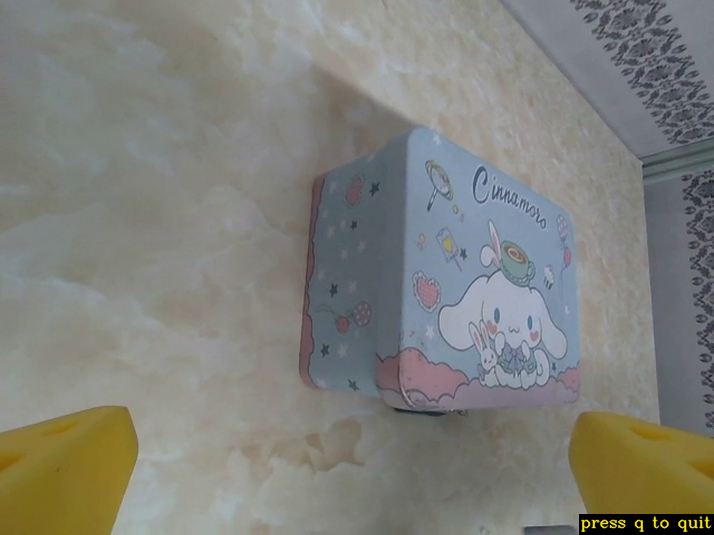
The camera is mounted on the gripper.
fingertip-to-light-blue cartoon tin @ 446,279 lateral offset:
Right by 43 mm
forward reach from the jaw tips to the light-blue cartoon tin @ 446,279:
111 mm
